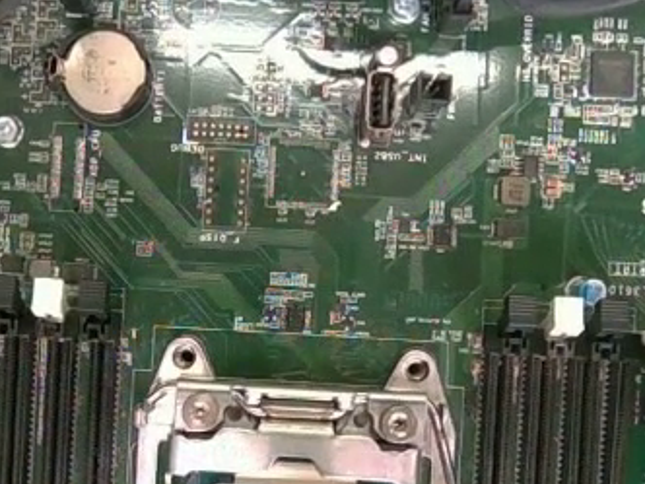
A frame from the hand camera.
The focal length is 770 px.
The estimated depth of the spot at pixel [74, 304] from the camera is 6.7 in.
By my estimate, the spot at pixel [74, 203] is 7.3 in from the camera.
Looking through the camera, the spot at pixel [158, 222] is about 7.3 in away.
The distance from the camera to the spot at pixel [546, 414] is 7.3 in.
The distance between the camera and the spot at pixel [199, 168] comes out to 7.4 in.
